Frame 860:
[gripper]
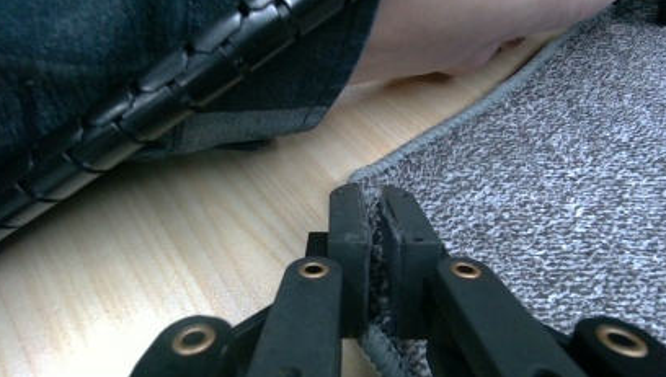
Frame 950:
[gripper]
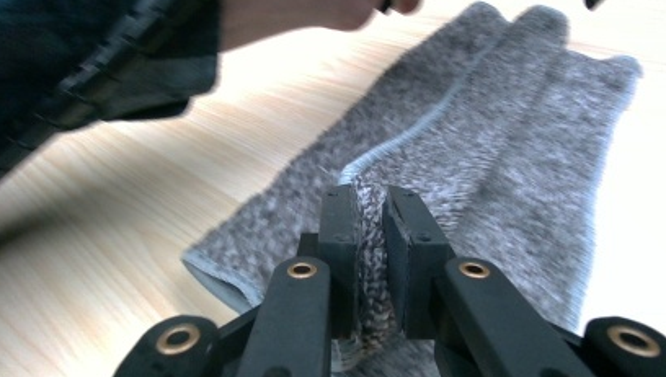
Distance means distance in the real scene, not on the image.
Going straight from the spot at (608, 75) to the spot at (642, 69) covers 0.035 meters.
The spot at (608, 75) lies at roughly 0.232 meters from the camera.
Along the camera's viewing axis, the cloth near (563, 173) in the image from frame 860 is 0.125 meters out.
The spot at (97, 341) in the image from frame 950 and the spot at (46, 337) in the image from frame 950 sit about 0.021 meters from each other.
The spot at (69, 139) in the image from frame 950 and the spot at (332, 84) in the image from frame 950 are 0.171 meters apart.
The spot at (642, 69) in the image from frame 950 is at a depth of 0.243 meters.
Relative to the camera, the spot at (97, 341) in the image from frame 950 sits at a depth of 0.132 meters.
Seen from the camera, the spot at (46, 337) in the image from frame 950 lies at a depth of 0.135 meters.
